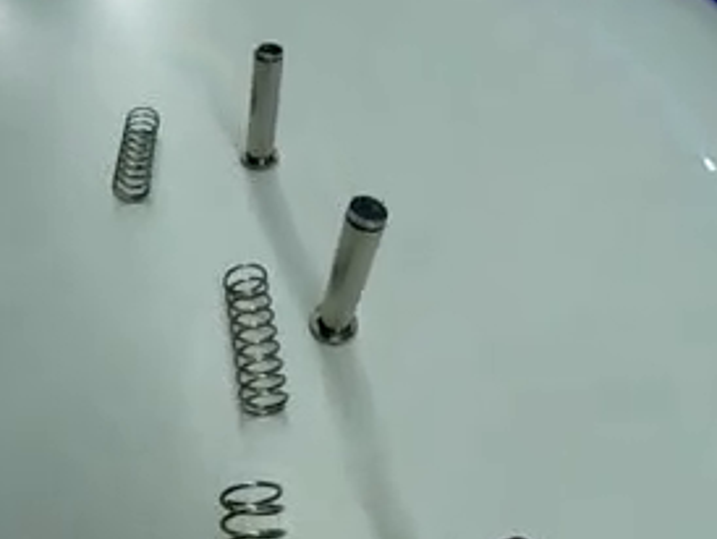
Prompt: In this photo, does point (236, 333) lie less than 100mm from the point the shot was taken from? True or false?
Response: false

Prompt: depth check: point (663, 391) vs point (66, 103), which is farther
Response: point (66, 103)

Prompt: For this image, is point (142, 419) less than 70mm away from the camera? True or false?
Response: false

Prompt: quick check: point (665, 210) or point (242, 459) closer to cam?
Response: point (242, 459)

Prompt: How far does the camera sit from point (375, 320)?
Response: 203mm

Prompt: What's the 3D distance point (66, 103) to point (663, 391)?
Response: 320mm

